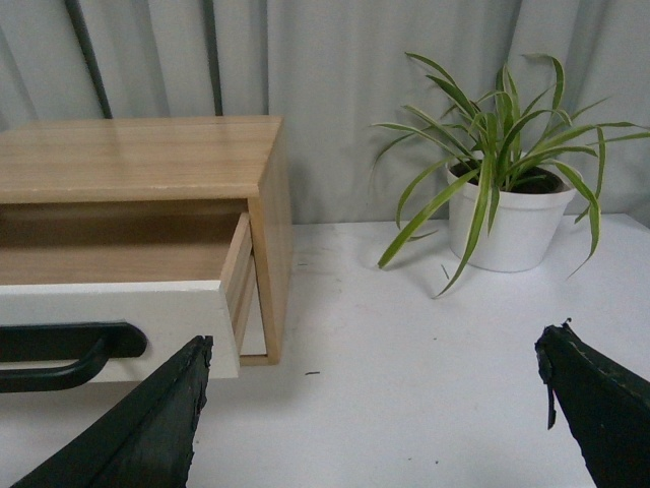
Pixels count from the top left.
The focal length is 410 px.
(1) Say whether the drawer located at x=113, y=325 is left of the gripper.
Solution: Yes.
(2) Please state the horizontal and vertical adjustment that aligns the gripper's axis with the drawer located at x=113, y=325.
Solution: 0.135 m left, 0.090 m down.
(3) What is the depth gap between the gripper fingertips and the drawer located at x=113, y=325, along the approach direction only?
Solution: Around 0.108 m.
